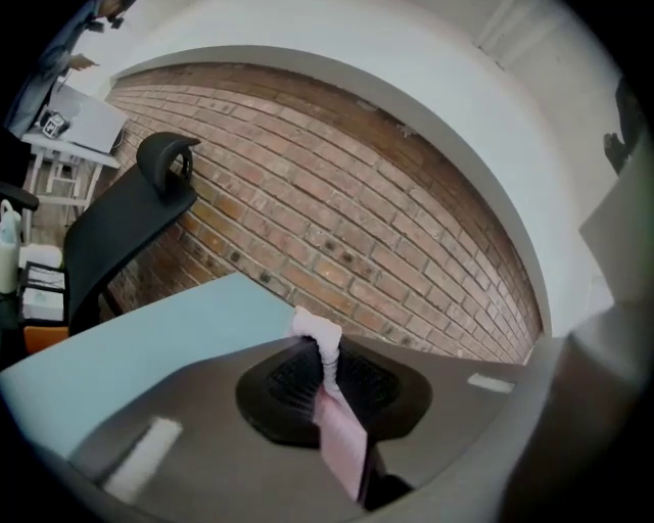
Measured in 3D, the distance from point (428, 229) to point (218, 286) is 60.1 cm.
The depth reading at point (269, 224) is 41.5 cm.
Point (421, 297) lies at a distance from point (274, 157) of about 63.5 cm.
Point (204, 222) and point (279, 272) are 29.2 cm apart.
